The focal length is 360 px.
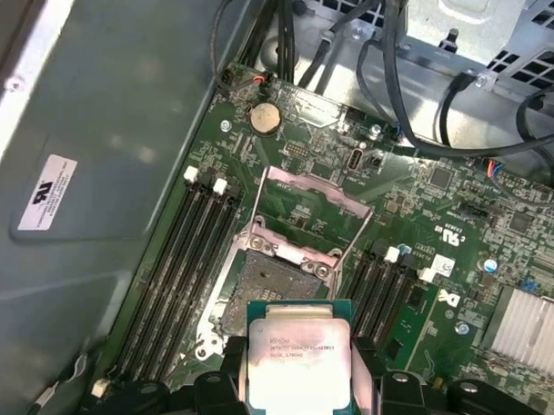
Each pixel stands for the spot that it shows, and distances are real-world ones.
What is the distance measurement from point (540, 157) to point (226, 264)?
22.7cm

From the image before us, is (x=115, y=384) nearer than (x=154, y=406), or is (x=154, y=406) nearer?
(x=154, y=406)

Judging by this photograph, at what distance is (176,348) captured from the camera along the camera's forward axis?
0.778 ft

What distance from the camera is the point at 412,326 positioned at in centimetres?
20.7

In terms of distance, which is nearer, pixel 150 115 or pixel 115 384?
pixel 150 115

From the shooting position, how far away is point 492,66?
0.789 ft

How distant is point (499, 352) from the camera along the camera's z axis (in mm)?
219

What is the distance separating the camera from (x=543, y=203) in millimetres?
230

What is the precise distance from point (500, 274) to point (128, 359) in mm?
250

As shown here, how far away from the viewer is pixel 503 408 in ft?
0.31

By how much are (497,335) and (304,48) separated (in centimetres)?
23.2

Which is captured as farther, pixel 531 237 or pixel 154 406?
pixel 531 237

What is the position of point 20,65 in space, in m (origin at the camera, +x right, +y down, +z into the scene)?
(-0.070, -0.039, 0.098)

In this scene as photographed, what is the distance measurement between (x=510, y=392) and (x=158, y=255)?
0.24 m

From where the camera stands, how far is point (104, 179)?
0.551ft

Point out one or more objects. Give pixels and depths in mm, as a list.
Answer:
- cpu (299, 357): 151 mm

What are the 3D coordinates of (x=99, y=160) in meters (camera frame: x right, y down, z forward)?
(-0.078, -0.021, 0.158)

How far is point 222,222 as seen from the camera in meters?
0.24
